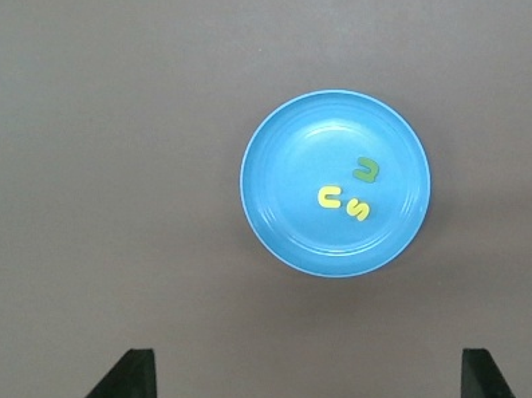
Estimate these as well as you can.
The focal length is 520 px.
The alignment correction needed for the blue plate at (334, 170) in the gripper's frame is 0.0cm to the right and 2.0cm up.
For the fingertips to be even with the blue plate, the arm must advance 39.6cm.
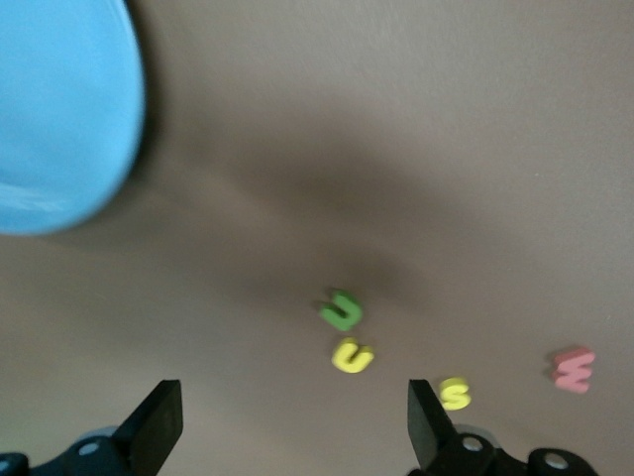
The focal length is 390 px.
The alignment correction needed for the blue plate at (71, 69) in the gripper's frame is 13.1cm to the left and 15.5cm up.
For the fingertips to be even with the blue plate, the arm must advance 6.5cm.
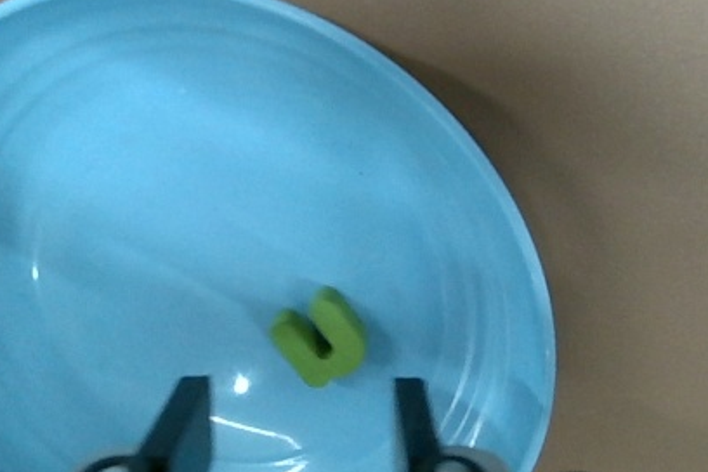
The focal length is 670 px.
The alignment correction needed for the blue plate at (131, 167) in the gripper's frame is 4.9cm to the left and 5.7cm up.
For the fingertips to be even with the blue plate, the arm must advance 3.0cm.
